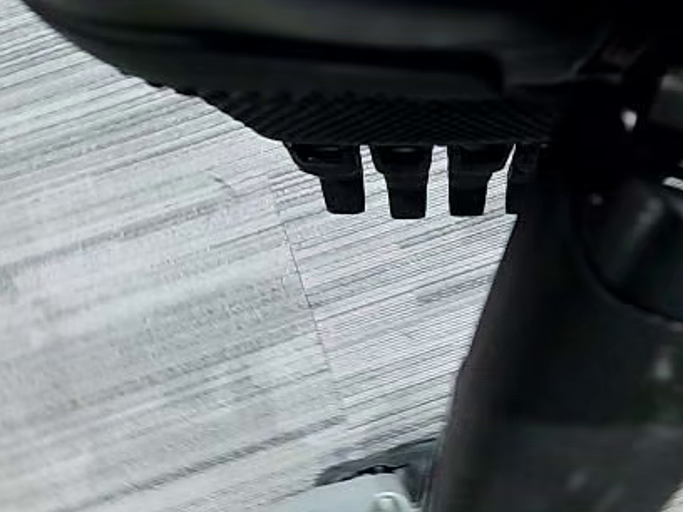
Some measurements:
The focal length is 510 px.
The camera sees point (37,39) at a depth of 74.4 cm.
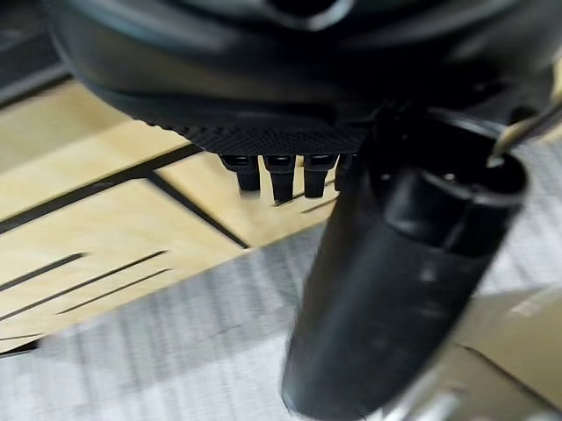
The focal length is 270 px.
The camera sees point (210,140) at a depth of 7.6 cm.
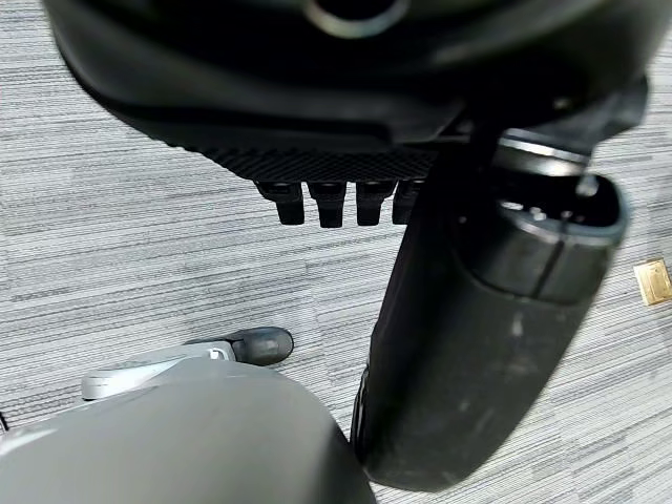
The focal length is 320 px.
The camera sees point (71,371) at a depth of 50.6 cm.
